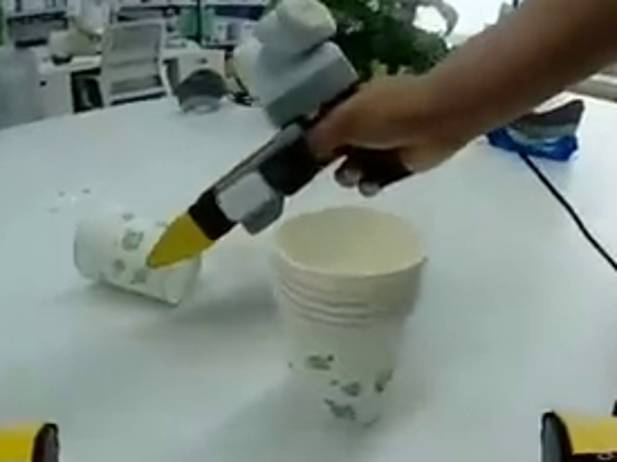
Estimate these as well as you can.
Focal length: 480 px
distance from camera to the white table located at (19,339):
30 centimeters.
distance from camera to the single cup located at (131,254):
34 centimeters.
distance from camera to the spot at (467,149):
79 centimeters.
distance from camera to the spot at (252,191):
30 centimeters.
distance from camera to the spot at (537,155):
77 centimeters.
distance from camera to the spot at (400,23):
79 centimeters.
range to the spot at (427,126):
29 centimeters.
